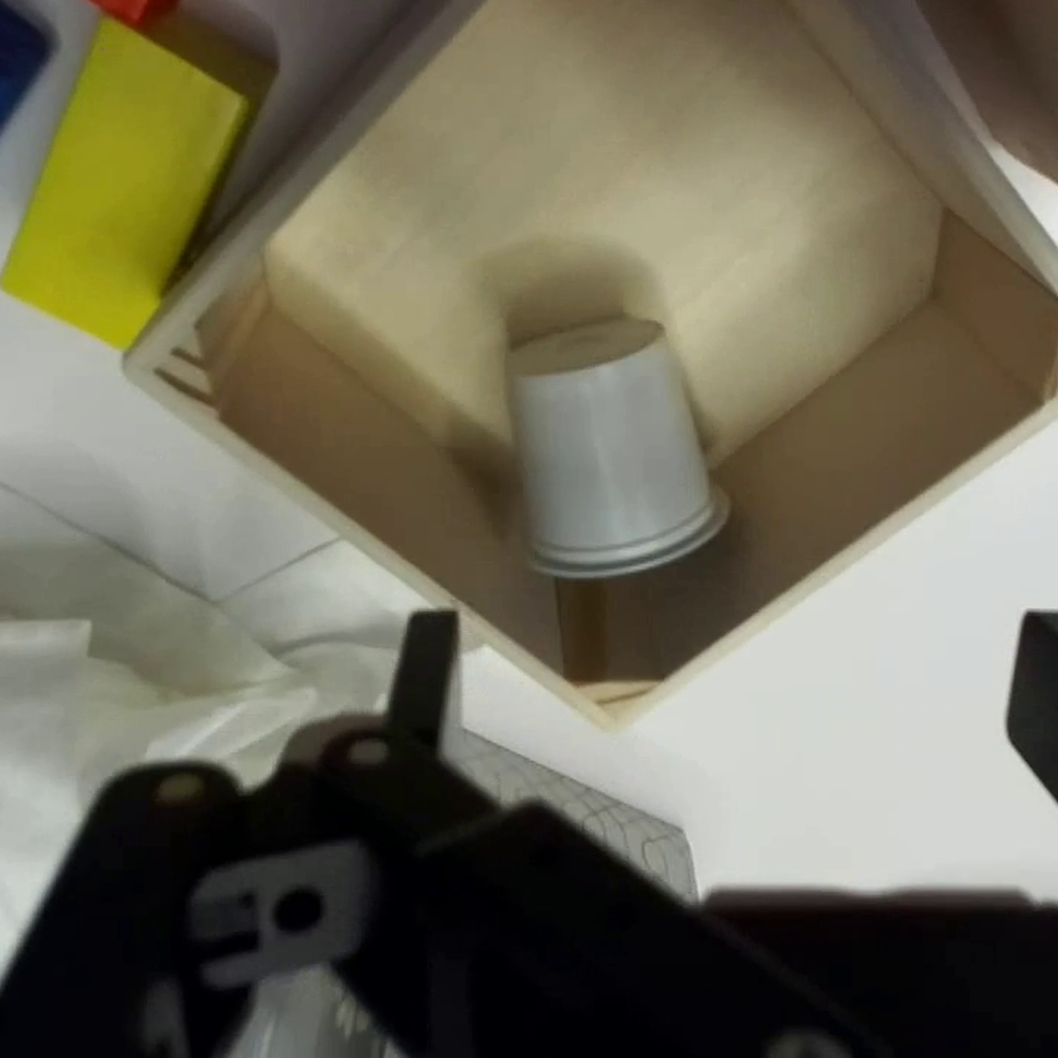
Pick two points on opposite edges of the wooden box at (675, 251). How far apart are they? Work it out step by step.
Real span ~ 13.1 cm
Opposite edges: (315, 509), (927, 72)
Apparent span = sqrt((927 - 315)**2 + (509 - 72)**2) = 752 px
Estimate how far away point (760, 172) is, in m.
0.233
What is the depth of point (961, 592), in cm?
31.1
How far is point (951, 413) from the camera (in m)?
0.228
